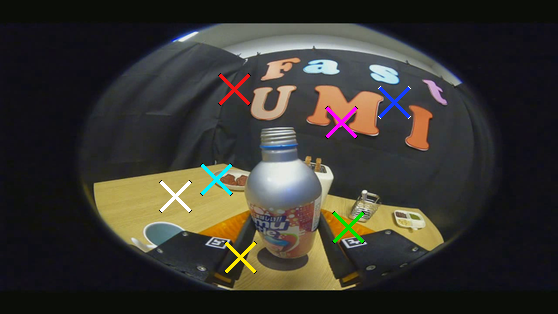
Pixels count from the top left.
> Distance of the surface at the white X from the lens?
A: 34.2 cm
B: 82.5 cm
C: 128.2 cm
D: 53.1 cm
A
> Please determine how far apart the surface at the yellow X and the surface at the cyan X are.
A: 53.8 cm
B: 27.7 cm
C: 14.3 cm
A
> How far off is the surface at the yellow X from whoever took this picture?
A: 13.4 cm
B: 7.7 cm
B
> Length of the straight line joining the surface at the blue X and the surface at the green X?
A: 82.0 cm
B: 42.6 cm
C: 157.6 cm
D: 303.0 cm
A
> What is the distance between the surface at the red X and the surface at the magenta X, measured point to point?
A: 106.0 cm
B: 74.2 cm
B
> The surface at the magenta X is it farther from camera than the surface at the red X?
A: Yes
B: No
B
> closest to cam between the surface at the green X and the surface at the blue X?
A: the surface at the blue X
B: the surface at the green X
B
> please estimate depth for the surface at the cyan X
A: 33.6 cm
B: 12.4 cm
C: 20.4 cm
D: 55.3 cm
D
